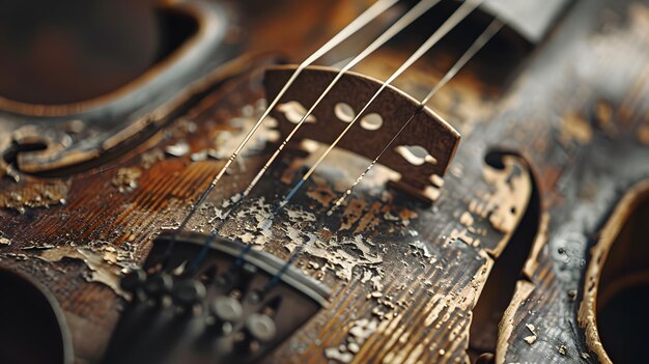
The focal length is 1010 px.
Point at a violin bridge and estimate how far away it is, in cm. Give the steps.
Position in the image: (370, 129)
Edge pixels: (266, 77), (449, 162)
Span in pixels = √((449 - 266)² + (162 - 77)²) = 202 px
Actual span ≈ 4.4 cm
Depth = focal length × actual span / span in pixels = 1010 × 4.4 / 202 = 22.0 cm
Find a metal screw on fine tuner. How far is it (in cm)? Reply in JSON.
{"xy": [257, 332], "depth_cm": 18.1}
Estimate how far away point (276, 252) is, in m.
0.200
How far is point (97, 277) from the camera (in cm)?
19.4
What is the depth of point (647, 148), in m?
0.267
